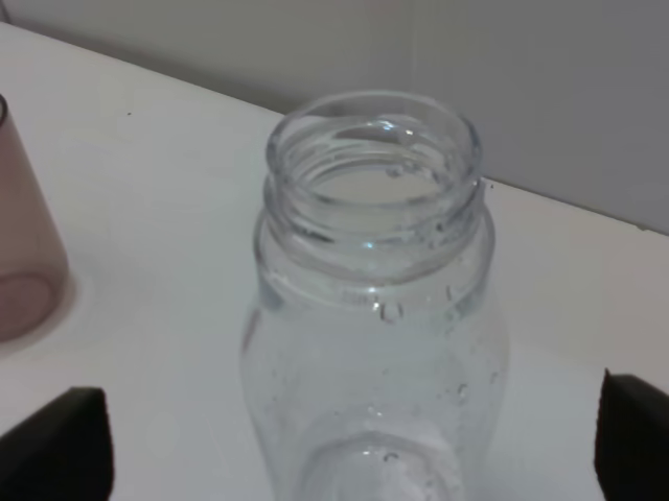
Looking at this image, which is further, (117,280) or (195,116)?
(195,116)

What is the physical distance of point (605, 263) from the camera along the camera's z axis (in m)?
0.318

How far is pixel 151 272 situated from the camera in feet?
1.048

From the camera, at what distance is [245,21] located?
415 mm

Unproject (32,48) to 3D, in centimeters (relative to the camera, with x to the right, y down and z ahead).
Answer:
(-23.9, -16.5, 50.8)

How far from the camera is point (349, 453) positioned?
244 millimetres

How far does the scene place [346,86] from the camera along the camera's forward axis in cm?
40.1

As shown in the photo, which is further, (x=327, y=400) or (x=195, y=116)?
(x=195, y=116)

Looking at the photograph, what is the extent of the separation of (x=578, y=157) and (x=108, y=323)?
25.4 centimetres

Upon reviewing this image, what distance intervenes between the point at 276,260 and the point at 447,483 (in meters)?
0.141

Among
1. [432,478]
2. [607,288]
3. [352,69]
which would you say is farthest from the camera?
[352,69]

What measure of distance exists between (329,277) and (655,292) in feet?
0.513

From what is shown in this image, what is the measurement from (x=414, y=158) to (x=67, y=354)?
0.724ft

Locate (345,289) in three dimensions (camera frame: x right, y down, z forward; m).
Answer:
(0.006, 0.017, 0.308)

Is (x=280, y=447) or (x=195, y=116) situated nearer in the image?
(x=280, y=447)

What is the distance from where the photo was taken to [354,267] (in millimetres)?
318

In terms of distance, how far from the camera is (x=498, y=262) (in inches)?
12.61

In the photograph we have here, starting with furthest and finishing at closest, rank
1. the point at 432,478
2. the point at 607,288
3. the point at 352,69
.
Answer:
the point at 352,69
the point at 607,288
the point at 432,478

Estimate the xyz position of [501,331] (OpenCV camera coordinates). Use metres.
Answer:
(0.077, 0.035, 0.288)

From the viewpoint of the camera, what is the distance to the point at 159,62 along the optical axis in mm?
488

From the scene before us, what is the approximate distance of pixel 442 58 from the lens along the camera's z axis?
0.348 metres

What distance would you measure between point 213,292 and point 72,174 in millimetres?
139

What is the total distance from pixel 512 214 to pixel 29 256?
0.241 meters
